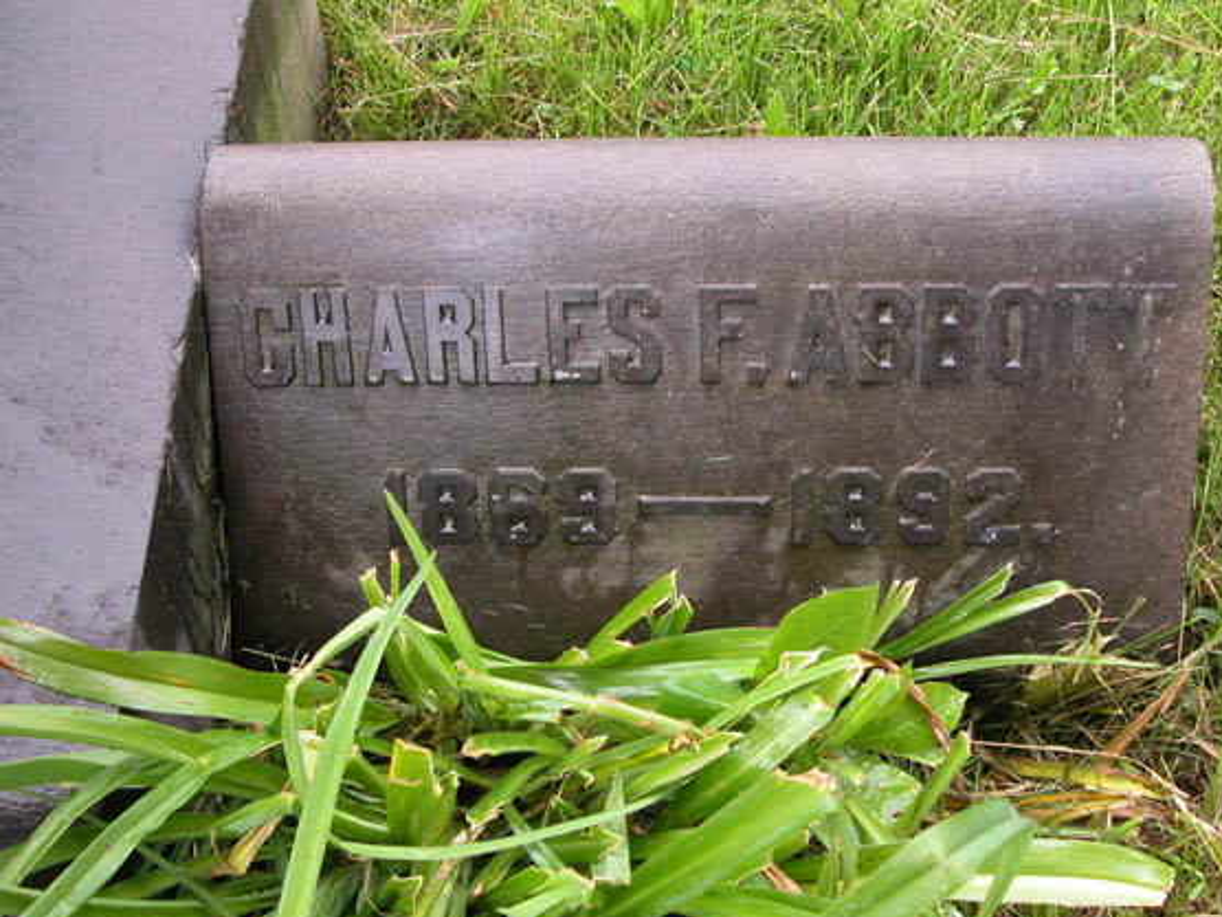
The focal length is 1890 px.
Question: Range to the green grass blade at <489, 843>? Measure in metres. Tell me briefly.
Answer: Roughly 0.838 m.

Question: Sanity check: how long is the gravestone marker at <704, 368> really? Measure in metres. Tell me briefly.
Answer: close to 0.535 m

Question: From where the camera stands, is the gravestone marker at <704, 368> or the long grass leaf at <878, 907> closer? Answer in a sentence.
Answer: It looks like the long grass leaf is nearer.

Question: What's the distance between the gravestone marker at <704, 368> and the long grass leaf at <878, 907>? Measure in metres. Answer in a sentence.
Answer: I get 0.360 m.

